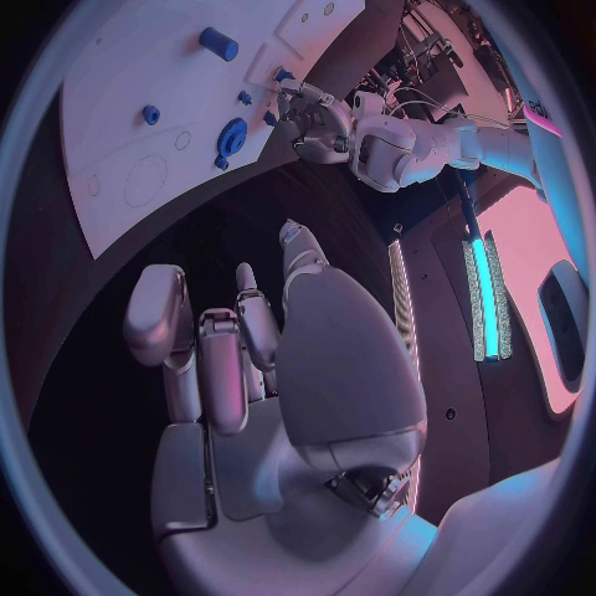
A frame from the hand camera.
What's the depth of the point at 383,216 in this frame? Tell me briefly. I'd estimate 2.48 m.
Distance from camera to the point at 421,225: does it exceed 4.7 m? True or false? False
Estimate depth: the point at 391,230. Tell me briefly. I'd say 2.50 m.
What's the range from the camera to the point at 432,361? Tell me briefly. It's about 1.10 m away.
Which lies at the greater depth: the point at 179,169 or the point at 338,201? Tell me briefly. I'd go with the point at 338,201.
